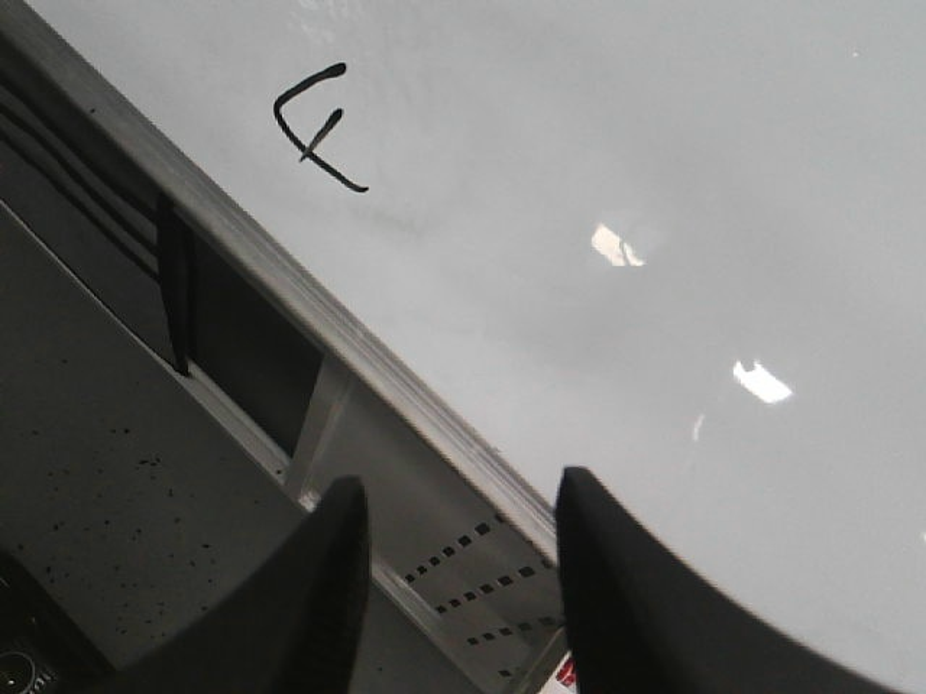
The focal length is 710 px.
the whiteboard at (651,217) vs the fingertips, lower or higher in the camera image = Higher
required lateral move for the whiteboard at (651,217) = Right
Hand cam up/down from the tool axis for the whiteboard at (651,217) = Up
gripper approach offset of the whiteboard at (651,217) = 17.4cm
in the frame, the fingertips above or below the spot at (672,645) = Above
